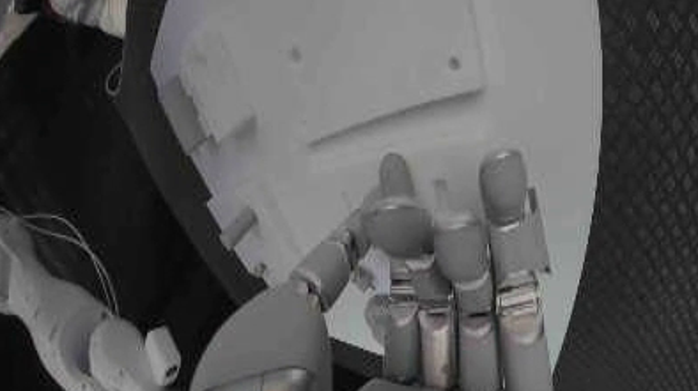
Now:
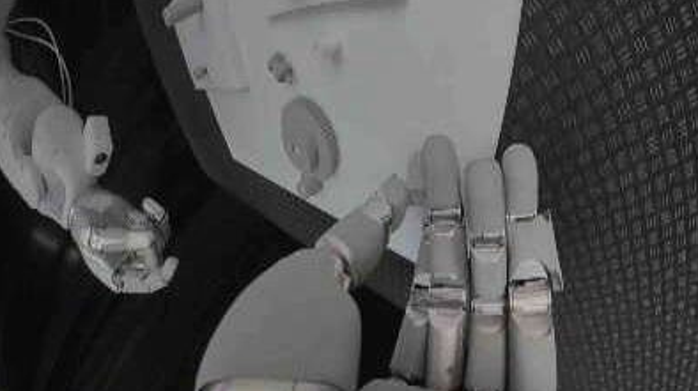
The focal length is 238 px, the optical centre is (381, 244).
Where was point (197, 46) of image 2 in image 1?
[250, 247]
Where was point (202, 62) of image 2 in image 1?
[260, 260]
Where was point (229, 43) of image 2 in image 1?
[293, 252]
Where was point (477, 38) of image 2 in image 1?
[554, 256]
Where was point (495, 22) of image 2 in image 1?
[568, 244]
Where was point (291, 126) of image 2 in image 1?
[381, 324]
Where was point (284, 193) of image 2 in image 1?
[360, 352]
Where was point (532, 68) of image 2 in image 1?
[592, 258]
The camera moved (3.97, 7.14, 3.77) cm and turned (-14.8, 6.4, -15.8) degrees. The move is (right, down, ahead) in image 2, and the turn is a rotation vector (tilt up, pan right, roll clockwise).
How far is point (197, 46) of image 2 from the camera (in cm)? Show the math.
In image 1: (250, 247)
Lens distortion: too large to triangulate
Depth ≈ 17.7 cm
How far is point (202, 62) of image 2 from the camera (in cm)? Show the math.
In image 1: (260, 260)
Lens distortion: too large to triangulate
Depth ≈ 19.0 cm
